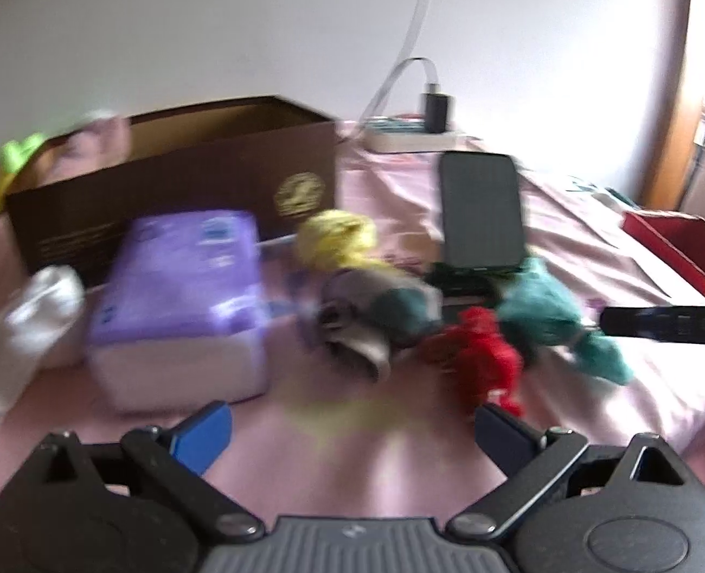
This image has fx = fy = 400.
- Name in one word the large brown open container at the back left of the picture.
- Box
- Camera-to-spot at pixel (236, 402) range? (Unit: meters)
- 0.230 metres
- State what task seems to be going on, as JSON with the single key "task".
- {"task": "using a gripper to pick up or sort items on a cluttered surface"}
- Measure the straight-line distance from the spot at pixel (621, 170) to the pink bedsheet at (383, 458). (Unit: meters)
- 1.473 metres
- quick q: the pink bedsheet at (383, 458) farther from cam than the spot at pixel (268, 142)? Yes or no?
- no
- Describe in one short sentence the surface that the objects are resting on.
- The objects are resting on a surface covered with a wrinkled pink cloth.
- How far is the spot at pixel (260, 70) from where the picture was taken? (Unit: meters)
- 0.691 metres
